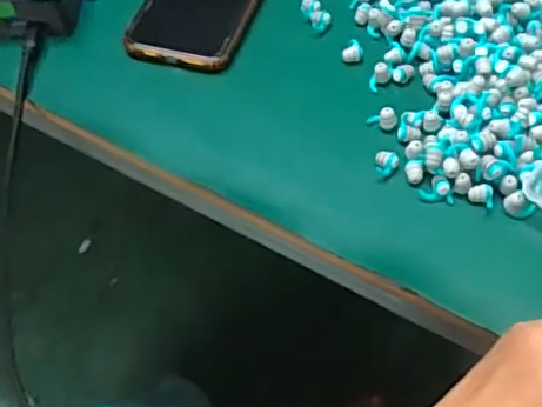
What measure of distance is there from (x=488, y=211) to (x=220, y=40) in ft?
0.744

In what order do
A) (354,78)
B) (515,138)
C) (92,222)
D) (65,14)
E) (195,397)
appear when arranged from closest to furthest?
(515,138) < (354,78) < (65,14) < (195,397) < (92,222)

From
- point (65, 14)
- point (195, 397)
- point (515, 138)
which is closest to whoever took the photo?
point (515, 138)

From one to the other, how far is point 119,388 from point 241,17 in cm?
82.3

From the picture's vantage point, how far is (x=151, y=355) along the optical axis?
1.193 metres

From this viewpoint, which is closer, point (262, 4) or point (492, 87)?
point (492, 87)

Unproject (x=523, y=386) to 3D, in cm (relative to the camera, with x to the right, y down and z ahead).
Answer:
(10.8, 7.8, 27.9)

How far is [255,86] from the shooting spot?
484mm

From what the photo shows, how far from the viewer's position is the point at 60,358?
113.8 cm

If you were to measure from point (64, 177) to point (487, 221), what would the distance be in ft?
2.933

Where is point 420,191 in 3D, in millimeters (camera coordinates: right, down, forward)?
(92, -8, 416)

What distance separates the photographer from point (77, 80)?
497mm

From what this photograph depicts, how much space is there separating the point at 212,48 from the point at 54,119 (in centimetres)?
11.8

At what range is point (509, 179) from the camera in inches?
15.86

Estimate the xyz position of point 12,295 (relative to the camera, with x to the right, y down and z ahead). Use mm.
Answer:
(-400, 145, 1108)

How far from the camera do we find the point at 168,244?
1225 mm

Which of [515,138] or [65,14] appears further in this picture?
[65,14]

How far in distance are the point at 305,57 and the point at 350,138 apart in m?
0.080

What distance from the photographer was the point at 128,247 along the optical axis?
1212 millimetres

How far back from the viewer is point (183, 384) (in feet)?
3.426

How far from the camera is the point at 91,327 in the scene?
3.851 ft

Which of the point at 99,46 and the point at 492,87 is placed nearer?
the point at 492,87

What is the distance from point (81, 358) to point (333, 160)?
2.772 feet
